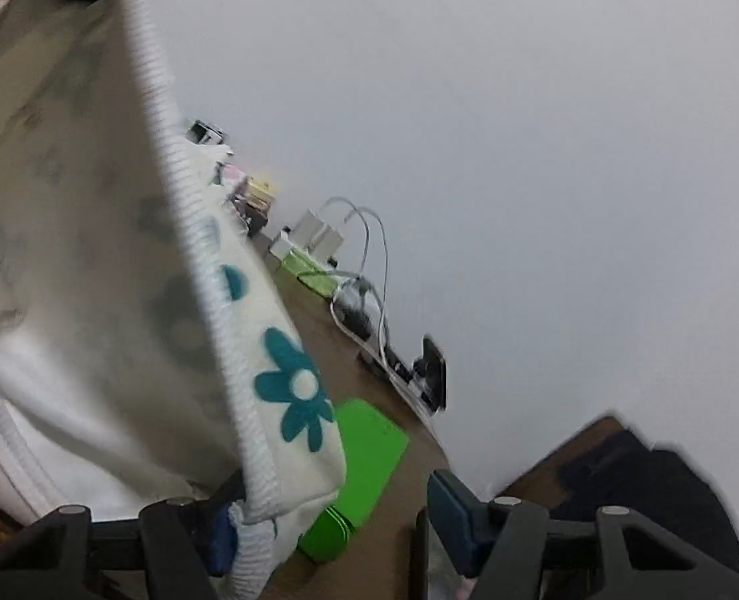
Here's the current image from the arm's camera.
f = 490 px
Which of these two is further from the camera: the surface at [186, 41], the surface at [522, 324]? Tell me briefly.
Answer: The surface at [522, 324] is more distant.
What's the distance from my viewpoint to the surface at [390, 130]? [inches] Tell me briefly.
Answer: It's about 30.6 inches away.
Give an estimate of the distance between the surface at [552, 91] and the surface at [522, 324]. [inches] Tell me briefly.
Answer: I'd say 16.6 inches.
